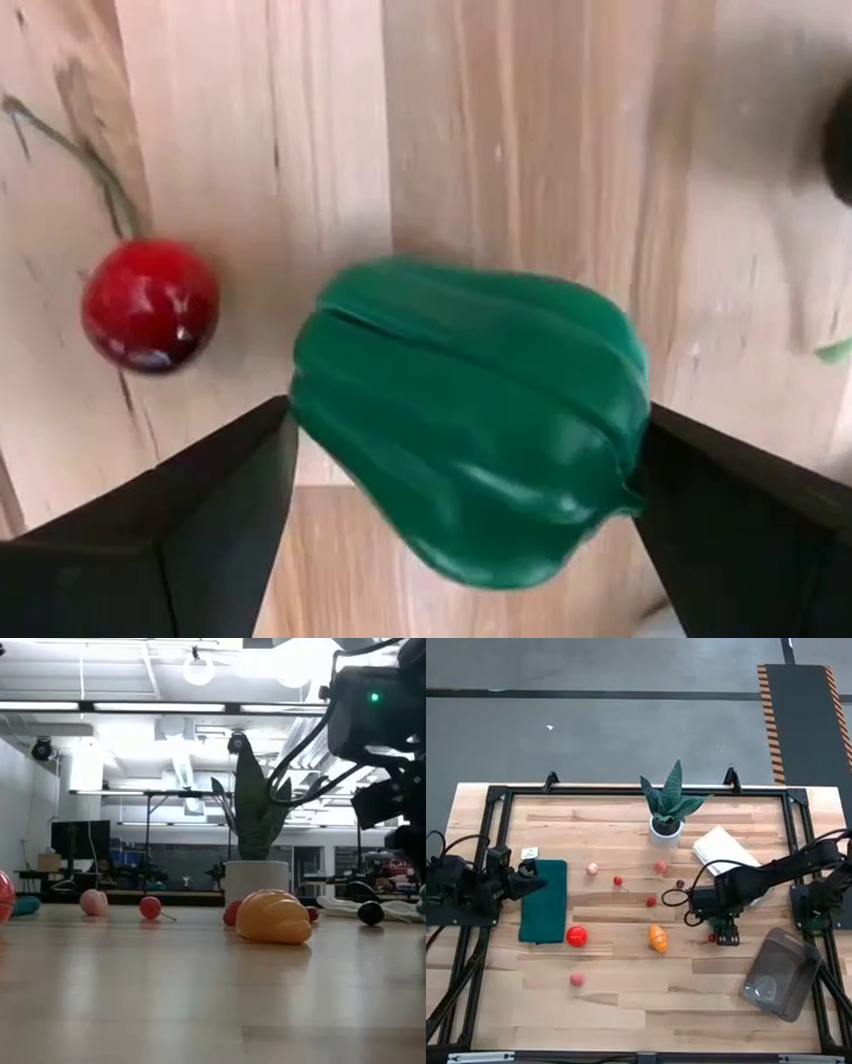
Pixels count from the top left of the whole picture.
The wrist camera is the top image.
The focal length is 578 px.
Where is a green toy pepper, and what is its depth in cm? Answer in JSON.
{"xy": [467, 417], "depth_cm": 8.0}
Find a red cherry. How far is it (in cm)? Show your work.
Position in the image: (150, 303)
Edges: (150, 238), (150, 373)
Apparent span = 373 - 238 = 135 px
Actual span ≈ 2.3 cm
Distance from the camera = focal length · actual span / apparent span = 578 · 2.3 / 135 = 9.8 cm
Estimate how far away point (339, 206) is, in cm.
10.5
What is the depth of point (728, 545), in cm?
7.2
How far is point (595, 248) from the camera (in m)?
0.106
